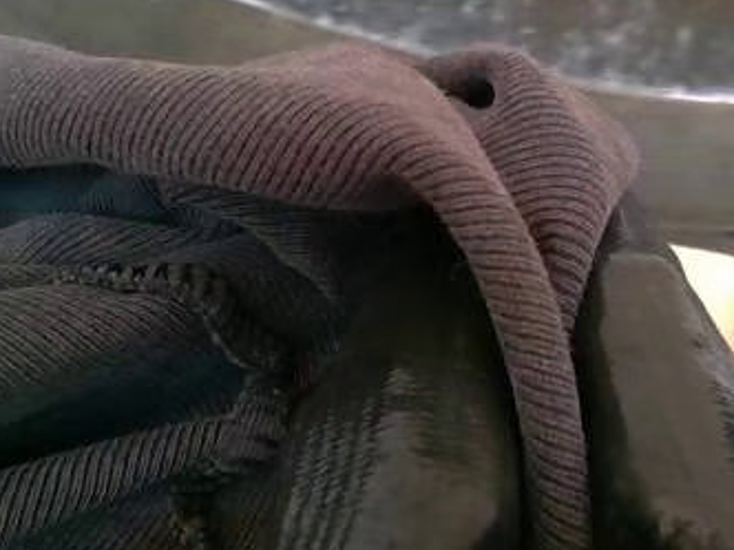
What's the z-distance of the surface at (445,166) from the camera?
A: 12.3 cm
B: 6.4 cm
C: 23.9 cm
B: 6.4 cm
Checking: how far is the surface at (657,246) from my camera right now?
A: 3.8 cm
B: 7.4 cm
B: 7.4 cm
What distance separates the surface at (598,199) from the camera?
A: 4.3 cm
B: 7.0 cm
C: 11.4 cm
B: 7.0 cm
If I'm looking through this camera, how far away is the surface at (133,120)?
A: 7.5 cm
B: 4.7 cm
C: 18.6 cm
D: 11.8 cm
A: 7.5 cm
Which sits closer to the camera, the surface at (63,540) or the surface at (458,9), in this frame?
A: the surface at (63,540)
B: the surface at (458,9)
A: the surface at (63,540)
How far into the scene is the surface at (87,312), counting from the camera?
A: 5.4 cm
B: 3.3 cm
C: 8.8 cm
C: 8.8 cm
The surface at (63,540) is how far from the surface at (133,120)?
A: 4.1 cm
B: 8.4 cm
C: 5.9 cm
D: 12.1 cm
A: 4.1 cm
